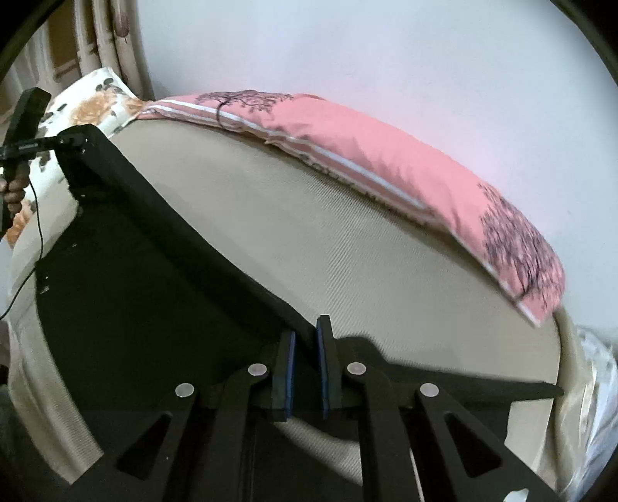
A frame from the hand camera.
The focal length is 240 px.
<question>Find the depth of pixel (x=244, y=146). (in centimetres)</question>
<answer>36.6 cm.</answer>
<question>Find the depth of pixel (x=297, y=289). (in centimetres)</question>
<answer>25.0 cm.</answer>
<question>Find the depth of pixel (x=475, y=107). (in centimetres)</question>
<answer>25.0 cm.</answer>
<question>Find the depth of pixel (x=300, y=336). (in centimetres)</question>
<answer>11.7 cm.</answer>
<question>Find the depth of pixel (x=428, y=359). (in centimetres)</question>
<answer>22.0 cm.</answer>
